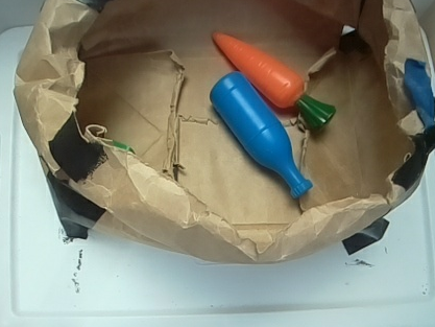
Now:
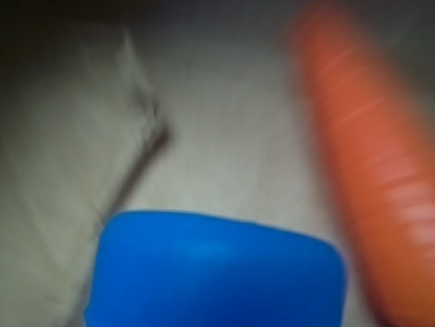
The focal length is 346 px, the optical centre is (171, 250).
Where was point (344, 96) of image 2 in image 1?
[238, 41]
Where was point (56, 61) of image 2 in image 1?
[131, 59]
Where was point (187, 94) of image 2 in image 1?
[184, 58]
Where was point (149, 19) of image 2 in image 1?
[162, 35]
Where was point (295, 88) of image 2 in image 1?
[221, 45]
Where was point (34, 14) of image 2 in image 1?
[114, 44]
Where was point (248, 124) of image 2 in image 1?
[210, 62]
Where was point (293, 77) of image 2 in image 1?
[219, 41]
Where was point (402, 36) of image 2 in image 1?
[250, 16]
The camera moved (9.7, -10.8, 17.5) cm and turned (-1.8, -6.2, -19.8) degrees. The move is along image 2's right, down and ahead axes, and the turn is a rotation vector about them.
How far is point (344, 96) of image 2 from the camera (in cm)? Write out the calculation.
Same point in image 1: (238, 41)
Lens distortion: too large to triangulate
Depth by eye ~ 9.7 cm
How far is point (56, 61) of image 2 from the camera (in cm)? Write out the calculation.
Same point in image 1: (131, 59)
Lens distortion: too large to triangulate
Depth by eye ~ 11.7 cm
